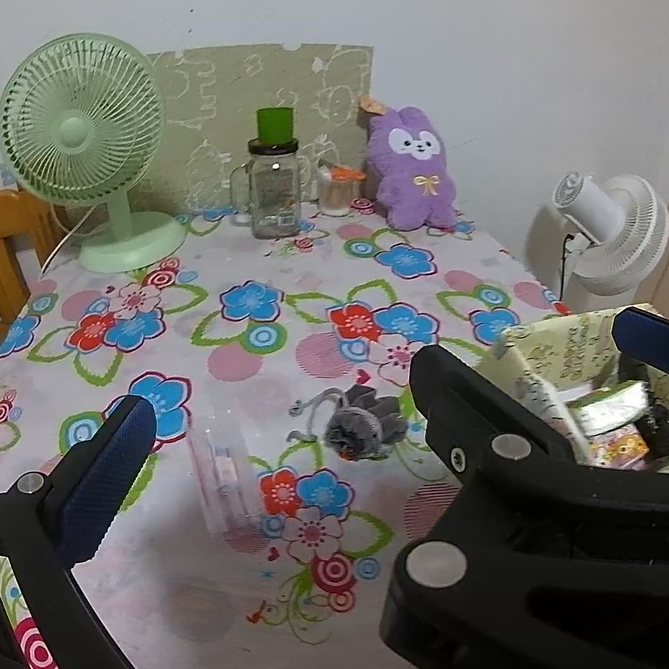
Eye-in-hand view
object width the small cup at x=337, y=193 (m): 0.072
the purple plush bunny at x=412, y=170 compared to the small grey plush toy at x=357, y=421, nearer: small grey plush toy
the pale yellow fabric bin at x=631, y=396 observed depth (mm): 194
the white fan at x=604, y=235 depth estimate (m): 0.677
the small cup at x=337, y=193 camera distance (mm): 633
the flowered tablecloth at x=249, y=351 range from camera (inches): 15.1
